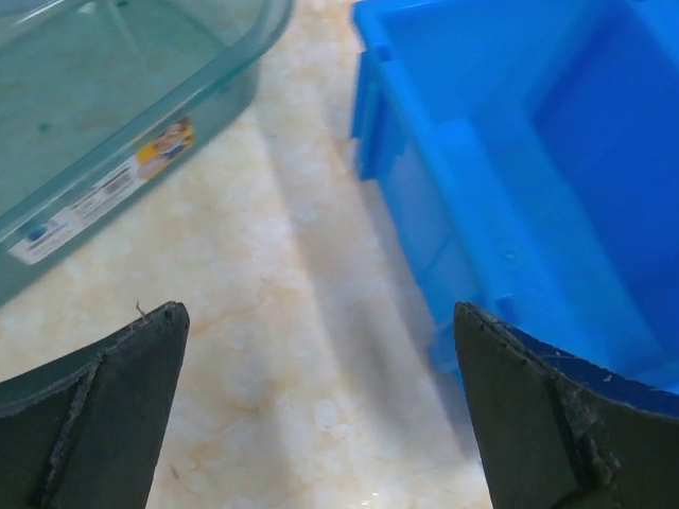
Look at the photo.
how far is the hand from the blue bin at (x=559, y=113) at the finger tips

roughly 255mm

